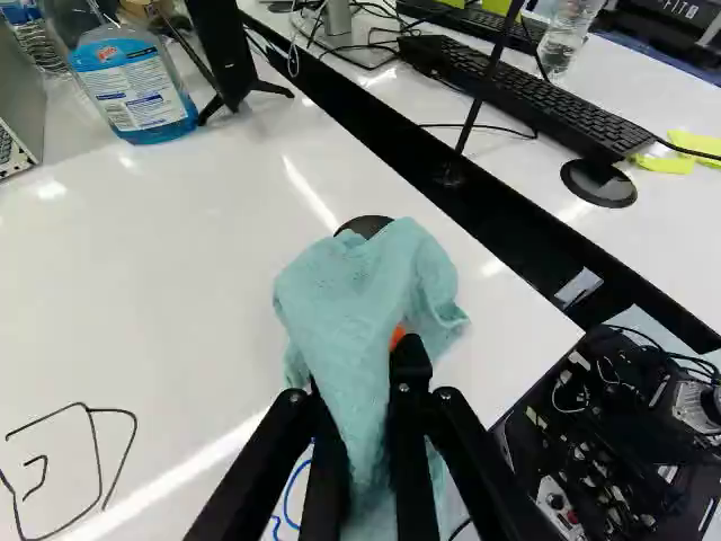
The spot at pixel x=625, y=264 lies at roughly 0.267m from the camera.
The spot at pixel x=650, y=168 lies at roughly 0.342m from the camera.
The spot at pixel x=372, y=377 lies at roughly 0.123m from the camera.
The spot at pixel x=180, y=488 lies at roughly 0.177m from the camera.
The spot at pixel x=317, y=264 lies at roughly 0.163m from the camera.
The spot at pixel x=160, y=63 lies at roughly 0.318m from the camera.
